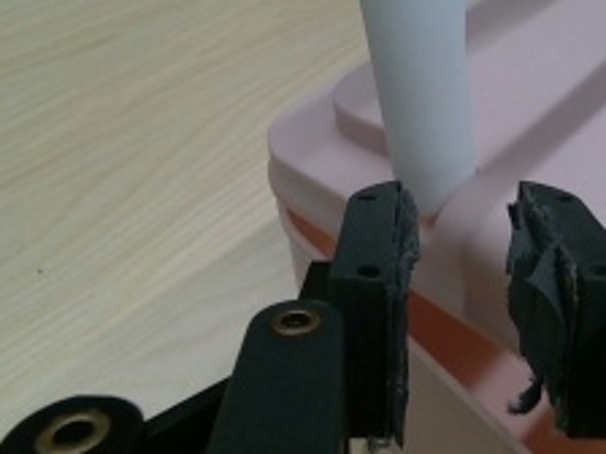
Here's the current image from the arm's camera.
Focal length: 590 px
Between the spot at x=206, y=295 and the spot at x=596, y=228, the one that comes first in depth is the spot at x=596, y=228.
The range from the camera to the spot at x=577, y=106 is fourteen centimetres.
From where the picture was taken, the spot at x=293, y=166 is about sixteen centimetres away.
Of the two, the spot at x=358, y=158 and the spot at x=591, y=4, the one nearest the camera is the spot at x=358, y=158.
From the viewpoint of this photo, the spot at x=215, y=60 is forty-three centimetres away.
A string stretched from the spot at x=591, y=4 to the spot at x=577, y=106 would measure seven centimetres.
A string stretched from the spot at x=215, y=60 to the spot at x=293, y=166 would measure twenty-nine centimetres.
